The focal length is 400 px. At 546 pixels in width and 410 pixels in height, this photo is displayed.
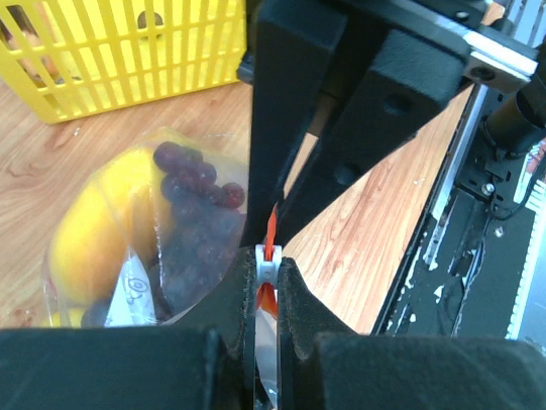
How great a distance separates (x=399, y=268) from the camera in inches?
15.96

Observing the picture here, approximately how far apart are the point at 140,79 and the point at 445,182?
34.9 cm

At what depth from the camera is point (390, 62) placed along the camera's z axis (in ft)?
0.301

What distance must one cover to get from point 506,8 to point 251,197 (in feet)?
2.213

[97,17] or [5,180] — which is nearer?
[97,17]

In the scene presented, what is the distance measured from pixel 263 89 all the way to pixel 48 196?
1.062ft

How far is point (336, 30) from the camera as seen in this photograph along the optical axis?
3.63 inches

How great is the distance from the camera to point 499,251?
1.415 ft

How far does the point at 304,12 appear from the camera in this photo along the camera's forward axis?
0.092 m

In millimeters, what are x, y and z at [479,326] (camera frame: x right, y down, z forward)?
(209, 123, 394)

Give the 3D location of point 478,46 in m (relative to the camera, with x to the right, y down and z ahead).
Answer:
(0.052, -0.040, 0.099)

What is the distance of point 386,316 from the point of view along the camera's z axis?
38.3cm

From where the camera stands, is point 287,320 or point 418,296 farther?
point 418,296

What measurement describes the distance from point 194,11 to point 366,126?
0.265 metres

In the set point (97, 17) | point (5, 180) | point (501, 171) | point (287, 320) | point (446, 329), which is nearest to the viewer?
point (287, 320)

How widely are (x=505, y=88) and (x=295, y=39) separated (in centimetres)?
5.9

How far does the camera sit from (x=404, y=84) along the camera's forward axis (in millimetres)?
92

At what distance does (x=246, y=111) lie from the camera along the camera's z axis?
17.29 inches

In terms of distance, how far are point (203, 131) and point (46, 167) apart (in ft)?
0.508

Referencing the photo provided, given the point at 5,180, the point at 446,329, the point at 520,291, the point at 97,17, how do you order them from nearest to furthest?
the point at 97,17
the point at 5,180
the point at 446,329
the point at 520,291

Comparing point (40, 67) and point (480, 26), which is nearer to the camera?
point (480, 26)

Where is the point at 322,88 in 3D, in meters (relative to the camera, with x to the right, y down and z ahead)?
(0.015, -0.036, 0.122)

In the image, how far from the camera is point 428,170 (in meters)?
0.459
